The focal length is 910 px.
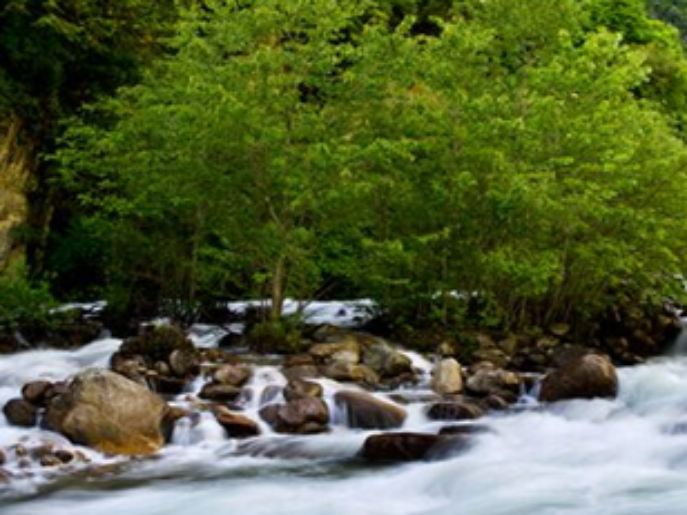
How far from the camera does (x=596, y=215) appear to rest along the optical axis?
43.8 feet

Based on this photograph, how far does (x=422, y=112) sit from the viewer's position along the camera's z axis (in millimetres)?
13452

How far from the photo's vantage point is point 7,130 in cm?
1563

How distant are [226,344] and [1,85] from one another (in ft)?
18.6

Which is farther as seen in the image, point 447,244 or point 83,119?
point 83,119

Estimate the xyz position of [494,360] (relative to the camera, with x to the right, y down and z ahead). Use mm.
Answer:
(2176, 1476, 13002)

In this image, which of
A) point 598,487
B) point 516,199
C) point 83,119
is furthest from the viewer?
point 83,119

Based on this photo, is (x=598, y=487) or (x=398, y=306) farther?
(x=398, y=306)

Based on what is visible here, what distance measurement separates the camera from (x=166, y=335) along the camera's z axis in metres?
12.3

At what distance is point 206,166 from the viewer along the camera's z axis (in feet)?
42.5

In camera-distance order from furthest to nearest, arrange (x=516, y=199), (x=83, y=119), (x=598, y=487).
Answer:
(x=83, y=119)
(x=516, y=199)
(x=598, y=487)

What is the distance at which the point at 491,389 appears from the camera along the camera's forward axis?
11.5 metres

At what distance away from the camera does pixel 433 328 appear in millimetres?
13886

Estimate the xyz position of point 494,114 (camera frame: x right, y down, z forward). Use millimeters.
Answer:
(2242, -2119, 13405)

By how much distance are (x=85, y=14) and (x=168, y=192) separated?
3.84m

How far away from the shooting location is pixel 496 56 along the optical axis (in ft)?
48.3

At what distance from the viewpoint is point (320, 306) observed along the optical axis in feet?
57.9

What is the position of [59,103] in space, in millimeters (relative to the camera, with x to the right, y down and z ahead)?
(-4908, -2684, 16547)

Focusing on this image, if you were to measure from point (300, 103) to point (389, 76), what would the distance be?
1425 millimetres

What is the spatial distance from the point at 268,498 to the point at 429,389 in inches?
169

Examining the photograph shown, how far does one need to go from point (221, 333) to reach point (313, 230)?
2278mm

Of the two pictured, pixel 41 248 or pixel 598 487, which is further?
pixel 41 248

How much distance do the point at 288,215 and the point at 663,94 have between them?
2431 cm
